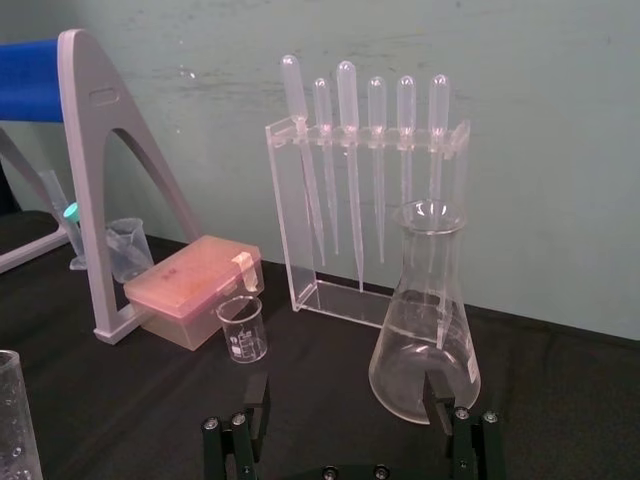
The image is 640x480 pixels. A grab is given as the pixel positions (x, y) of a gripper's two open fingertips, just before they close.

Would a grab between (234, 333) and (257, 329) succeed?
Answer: No

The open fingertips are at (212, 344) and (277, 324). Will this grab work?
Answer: Yes

